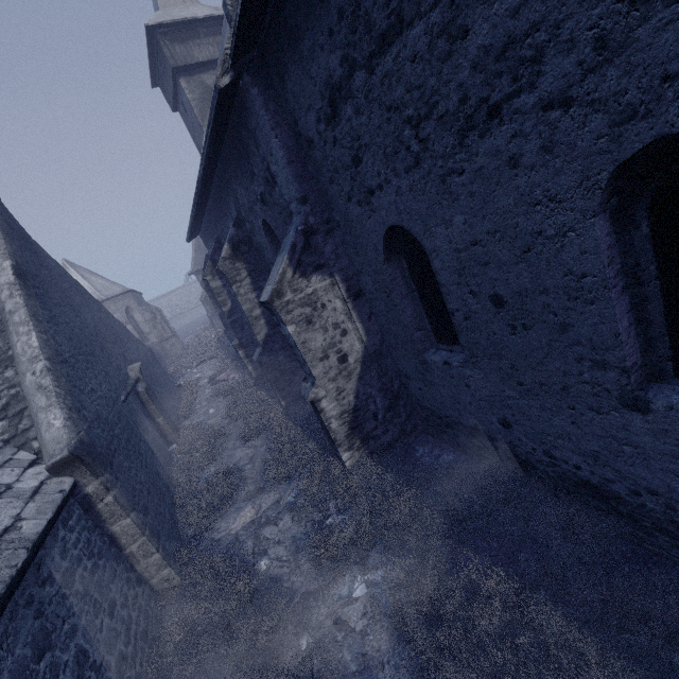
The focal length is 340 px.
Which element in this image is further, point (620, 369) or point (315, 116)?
point (315, 116)

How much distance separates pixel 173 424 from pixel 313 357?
930cm

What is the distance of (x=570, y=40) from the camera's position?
84.8 inches

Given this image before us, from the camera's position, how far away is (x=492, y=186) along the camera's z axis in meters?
3.09

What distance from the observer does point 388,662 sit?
12.5 feet

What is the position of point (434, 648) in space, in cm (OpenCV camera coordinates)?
(98, 320, 351)

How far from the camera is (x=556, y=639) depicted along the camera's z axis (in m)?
3.18

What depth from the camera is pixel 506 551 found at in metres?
4.37

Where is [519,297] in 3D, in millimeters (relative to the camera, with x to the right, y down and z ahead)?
(1832, -427, 3459)

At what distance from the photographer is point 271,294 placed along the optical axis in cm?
563

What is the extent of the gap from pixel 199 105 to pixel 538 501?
19975 mm

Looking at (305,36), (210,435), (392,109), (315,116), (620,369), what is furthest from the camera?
(210,435)

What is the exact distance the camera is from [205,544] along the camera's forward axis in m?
6.66

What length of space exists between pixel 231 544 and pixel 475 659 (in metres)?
4.45

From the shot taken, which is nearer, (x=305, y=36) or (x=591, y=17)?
(x=591, y=17)

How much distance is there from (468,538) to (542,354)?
2.78 m

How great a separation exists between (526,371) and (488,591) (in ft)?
8.14

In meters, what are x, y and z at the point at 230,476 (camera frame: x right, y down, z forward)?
(-2.66, 3.36, 8.30)

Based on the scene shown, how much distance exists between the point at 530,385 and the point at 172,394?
16425mm

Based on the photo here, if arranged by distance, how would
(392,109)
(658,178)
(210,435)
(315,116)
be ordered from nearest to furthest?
1. (658,178)
2. (392,109)
3. (315,116)
4. (210,435)

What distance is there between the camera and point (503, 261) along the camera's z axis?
3398mm

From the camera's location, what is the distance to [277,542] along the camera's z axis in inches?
241

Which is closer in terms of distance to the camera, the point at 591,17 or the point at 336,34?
the point at 591,17
